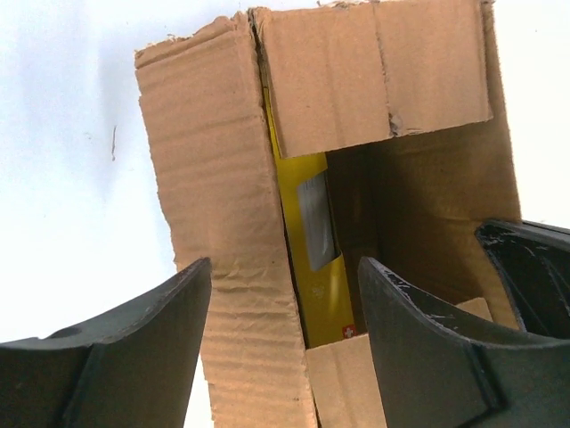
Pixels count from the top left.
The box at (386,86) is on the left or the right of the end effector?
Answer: right
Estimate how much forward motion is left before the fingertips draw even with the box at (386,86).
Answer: 2.0 inches along the approach axis.
